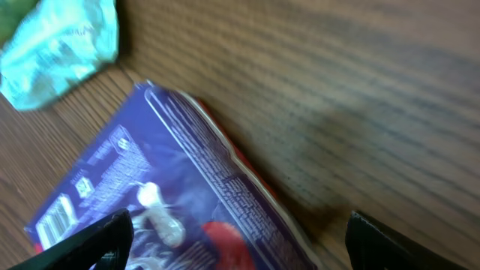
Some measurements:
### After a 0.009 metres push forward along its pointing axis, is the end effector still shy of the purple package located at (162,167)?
yes

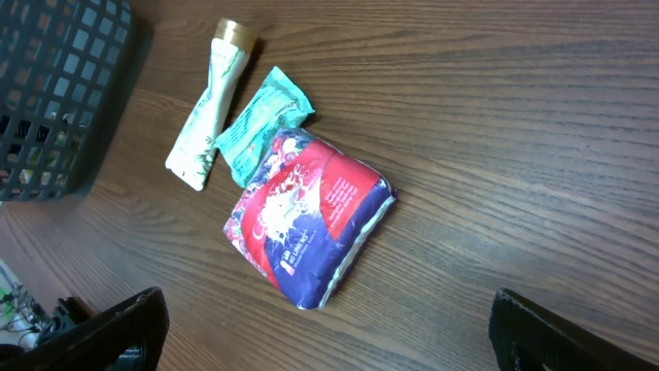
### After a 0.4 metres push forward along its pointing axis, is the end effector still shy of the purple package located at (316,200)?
no

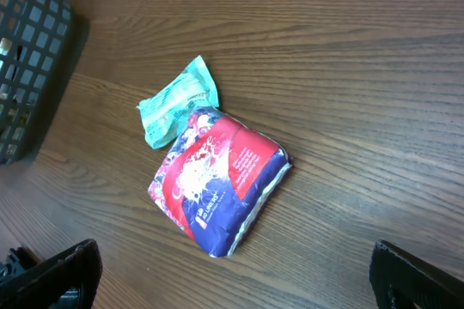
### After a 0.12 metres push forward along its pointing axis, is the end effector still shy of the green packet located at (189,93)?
yes

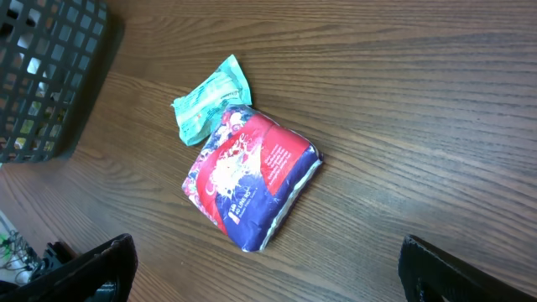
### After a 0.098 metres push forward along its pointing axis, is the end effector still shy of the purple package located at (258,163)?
yes

